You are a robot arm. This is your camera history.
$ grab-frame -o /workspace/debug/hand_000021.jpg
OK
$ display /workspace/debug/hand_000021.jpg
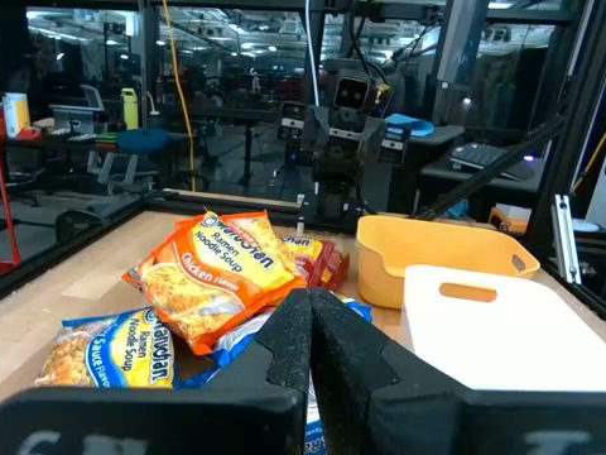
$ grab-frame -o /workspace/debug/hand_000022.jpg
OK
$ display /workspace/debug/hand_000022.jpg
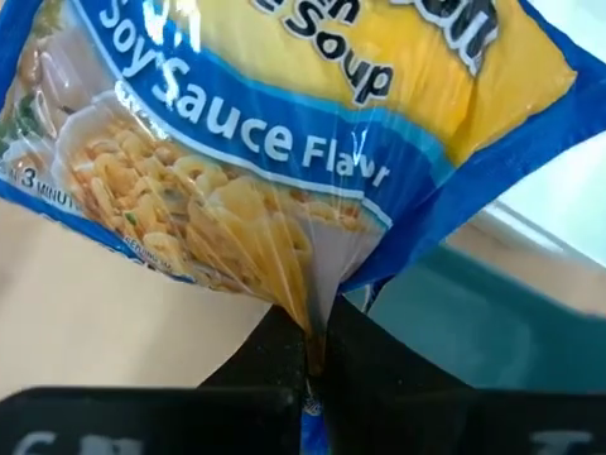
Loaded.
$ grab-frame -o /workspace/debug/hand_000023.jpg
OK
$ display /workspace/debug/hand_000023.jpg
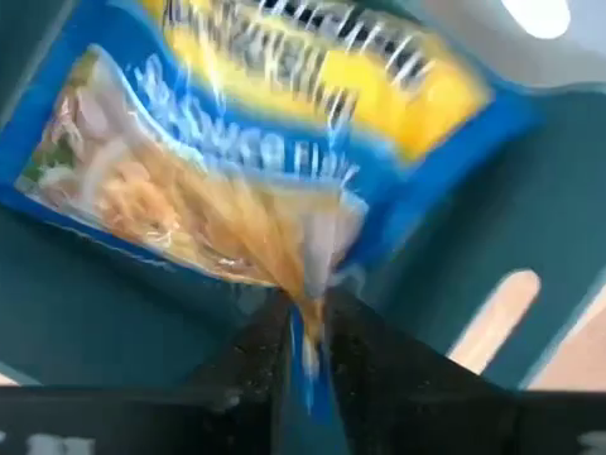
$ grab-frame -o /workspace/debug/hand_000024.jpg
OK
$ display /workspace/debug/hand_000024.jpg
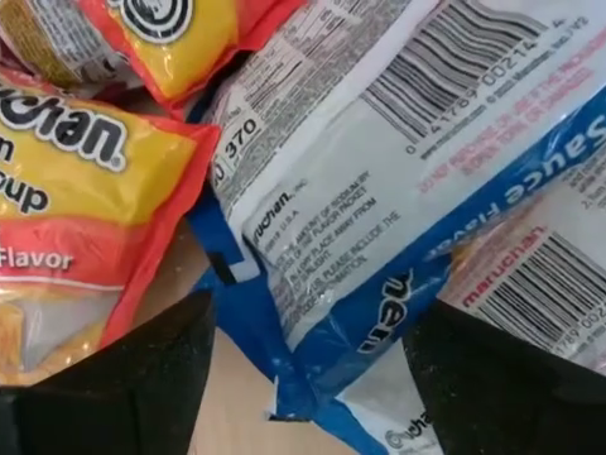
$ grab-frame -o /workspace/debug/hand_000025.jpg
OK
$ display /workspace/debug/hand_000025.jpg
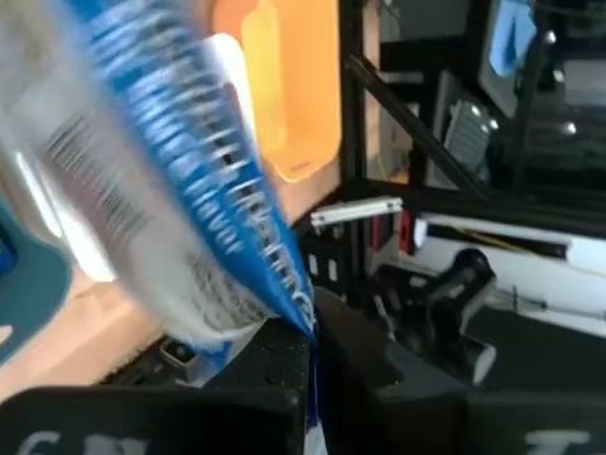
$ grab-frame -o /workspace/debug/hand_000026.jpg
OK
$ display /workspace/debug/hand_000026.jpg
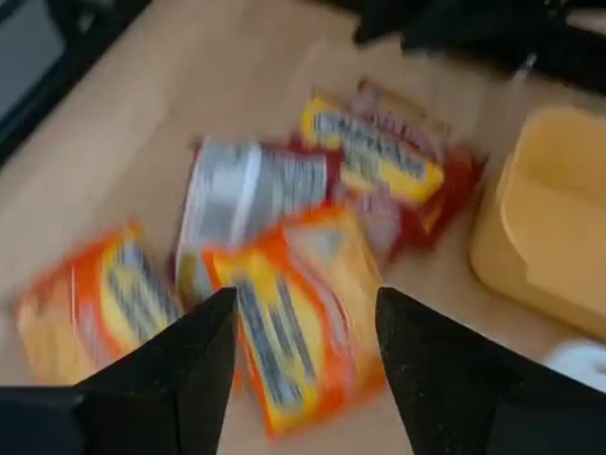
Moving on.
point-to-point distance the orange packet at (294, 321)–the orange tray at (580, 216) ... 28.0 centimeters
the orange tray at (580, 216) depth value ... 37.9 centimeters
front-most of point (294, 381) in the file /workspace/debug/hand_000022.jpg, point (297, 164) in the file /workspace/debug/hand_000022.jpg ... Point (294, 381) in the file /workspace/debug/hand_000022.jpg
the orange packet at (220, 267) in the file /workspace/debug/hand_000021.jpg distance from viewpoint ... 36.2 centimeters
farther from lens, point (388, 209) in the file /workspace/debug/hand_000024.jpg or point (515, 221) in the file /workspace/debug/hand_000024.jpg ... Point (515, 221) in the file /workspace/debug/hand_000024.jpg
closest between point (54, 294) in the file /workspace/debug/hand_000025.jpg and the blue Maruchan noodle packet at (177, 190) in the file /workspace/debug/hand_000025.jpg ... The blue Maruchan noodle packet at (177, 190) in the file /workspace/debug/hand_000025.jpg
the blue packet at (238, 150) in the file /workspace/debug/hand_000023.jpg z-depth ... 12.7 centimeters
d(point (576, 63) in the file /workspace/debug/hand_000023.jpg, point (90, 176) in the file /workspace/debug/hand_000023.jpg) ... 21.1 centimeters
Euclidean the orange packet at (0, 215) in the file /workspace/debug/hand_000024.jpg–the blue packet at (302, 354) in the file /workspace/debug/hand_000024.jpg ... 10.2 centimeters
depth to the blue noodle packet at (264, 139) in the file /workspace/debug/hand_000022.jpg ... 10.5 centimeters
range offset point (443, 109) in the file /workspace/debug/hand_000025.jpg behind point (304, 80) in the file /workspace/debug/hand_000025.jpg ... 58.6 centimeters
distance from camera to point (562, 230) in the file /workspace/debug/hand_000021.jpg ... 70.8 centimeters
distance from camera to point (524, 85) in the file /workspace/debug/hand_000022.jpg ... 11.6 centimeters
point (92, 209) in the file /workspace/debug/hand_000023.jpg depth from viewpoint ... 14.5 centimeters
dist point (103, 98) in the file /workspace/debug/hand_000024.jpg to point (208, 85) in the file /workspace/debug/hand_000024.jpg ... 5.1 centimeters
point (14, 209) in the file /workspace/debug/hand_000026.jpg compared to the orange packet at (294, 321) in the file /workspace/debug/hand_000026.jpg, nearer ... The orange packet at (294, 321) in the file /workspace/debug/hand_000026.jpg
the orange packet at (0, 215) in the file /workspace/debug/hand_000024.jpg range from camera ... 11.9 centimeters
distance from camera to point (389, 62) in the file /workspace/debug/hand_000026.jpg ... 45.5 centimeters
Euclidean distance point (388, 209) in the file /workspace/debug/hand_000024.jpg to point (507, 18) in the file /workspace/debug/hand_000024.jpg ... 4.3 centimeters
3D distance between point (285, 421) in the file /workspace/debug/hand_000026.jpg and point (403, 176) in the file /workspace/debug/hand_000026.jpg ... 20.3 centimeters
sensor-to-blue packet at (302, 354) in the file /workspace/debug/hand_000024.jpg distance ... 10.1 centimeters
